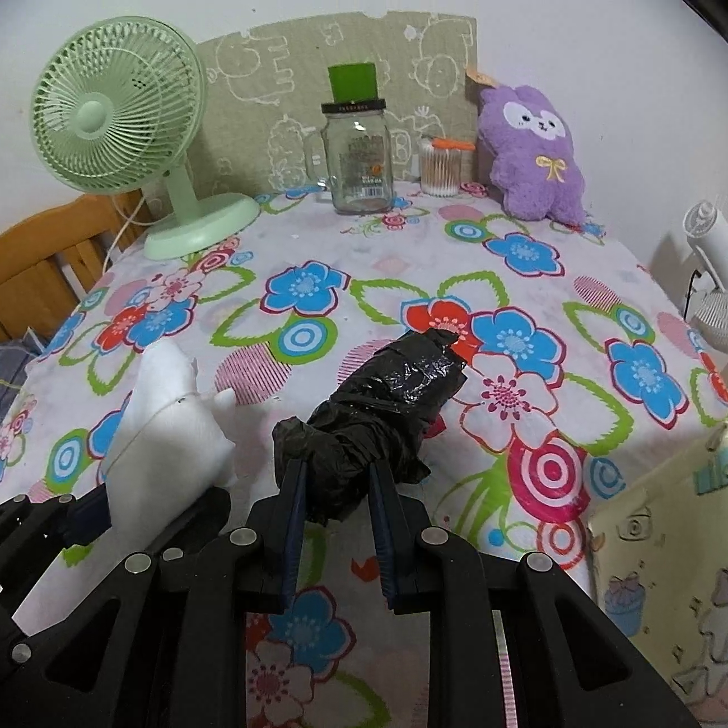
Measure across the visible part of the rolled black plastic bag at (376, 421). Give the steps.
Physical span: about 5.8 cm
Edges: (346, 379), (419, 481)
Span in pixels = sqrt((419 - 346)^2 + (481 - 379)^2) = 125 px
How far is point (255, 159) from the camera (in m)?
0.447
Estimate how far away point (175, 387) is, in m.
0.117
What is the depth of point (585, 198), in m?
0.422
